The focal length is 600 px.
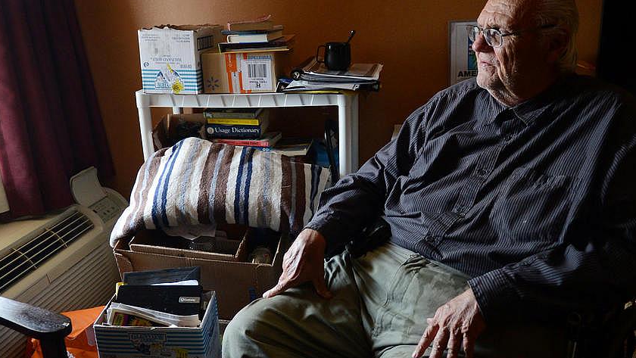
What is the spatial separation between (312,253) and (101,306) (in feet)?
3.67

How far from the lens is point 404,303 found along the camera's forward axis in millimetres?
1343

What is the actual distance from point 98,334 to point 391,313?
2.59 feet

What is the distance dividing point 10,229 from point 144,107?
652 mm

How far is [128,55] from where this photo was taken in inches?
98.2

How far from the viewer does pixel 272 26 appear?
2036 mm

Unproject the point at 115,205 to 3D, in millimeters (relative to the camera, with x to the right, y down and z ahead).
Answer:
(-868, 113, 2546)

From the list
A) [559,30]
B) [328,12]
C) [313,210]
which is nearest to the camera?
[559,30]

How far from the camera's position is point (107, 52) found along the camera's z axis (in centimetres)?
250

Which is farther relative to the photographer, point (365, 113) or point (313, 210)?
point (365, 113)

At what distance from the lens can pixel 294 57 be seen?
240 centimetres

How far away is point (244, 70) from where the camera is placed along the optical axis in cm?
201

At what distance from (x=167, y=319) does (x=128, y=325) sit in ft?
0.34

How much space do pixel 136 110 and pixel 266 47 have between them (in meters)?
0.86

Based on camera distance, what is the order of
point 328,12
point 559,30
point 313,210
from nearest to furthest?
point 559,30 → point 313,210 → point 328,12

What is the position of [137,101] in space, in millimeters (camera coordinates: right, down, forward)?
(-626, -270, 2058)

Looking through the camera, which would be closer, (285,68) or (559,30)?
(559,30)

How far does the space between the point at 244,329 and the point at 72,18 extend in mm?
1690

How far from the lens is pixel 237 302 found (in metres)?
1.92

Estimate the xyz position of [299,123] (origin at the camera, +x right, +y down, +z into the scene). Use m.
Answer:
(-0.08, -0.23, 2.49)

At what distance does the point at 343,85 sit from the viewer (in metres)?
1.95

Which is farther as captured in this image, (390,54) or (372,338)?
(390,54)

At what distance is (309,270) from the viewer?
4.72 ft
